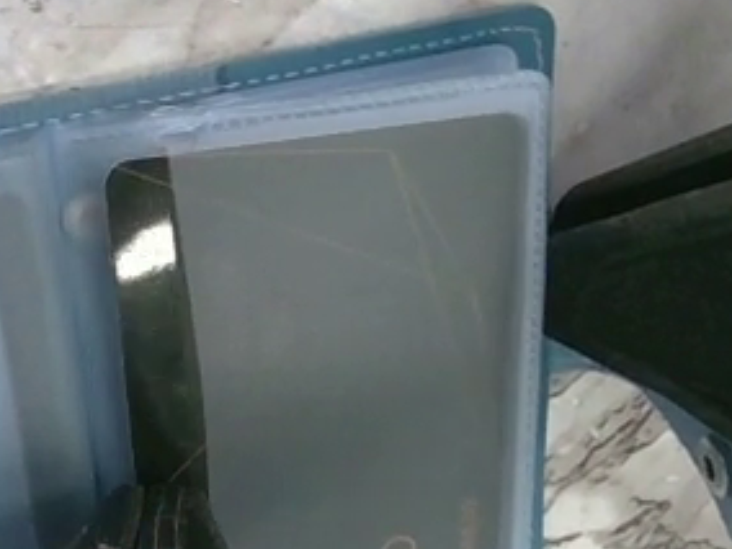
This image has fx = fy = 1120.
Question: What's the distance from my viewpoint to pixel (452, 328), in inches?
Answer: It's about 6.5 inches away.

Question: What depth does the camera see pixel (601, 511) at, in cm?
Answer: I'd estimate 22.5 centimetres.

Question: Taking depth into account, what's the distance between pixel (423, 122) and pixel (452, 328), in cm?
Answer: They're about 3.0 centimetres apart.

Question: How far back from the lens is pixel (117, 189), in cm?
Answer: 13.3 centimetres from the camera.

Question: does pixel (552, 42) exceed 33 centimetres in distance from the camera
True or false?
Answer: False.

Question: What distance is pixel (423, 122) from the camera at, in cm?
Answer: Close to 15.3 centimetres.

